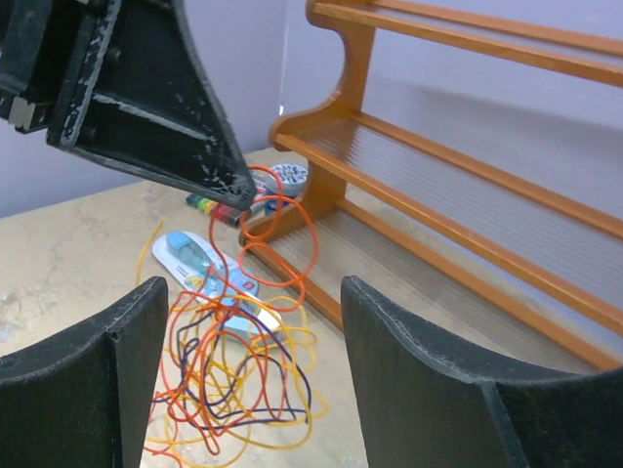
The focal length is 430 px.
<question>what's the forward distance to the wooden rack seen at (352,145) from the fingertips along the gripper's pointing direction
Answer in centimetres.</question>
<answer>Approx. 31.2 centimetres.</answer>
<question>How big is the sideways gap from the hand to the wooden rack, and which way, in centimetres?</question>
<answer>11.1 centimetres right.</answer>
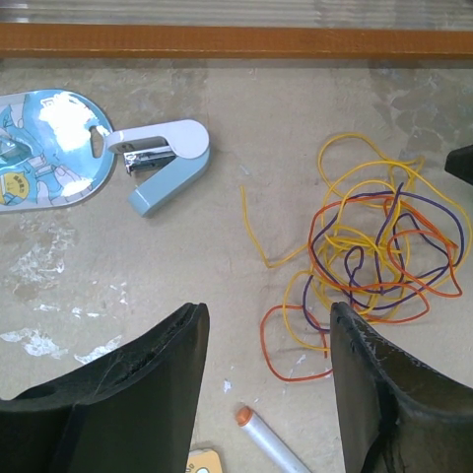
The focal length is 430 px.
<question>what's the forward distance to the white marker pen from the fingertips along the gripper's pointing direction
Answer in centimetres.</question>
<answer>Approx. 2.0 centimetres.</answer>
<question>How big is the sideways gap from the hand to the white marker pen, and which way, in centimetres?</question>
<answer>1.9 centimetres left.</answer>
